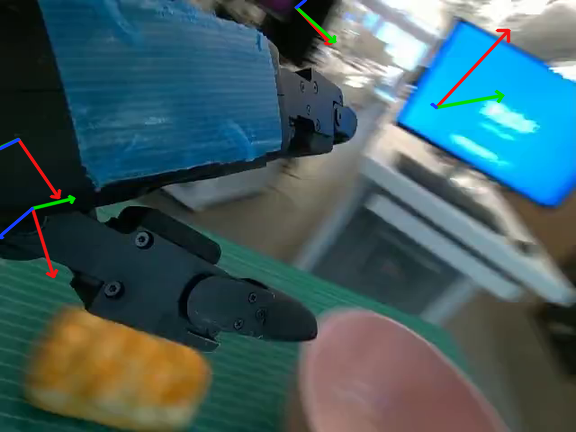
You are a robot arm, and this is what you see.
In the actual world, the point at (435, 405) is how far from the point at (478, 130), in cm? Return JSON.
{"answer_cm": 95.2}
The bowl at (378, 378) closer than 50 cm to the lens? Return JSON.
{"answer": true}
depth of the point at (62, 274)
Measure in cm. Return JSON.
{"answer_cm": 30.3}
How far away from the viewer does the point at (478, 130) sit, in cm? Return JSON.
{"answer_cm": 104.9}
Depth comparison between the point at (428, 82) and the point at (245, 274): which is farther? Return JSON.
{"answer": "point at (428, 82)"}
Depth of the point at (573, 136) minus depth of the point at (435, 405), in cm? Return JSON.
{"answer_cm": 68.0}
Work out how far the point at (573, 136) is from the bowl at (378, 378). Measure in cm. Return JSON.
{"answer_cm": 106.7}
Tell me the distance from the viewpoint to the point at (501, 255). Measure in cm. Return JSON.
{"answer_cm": 97.3}
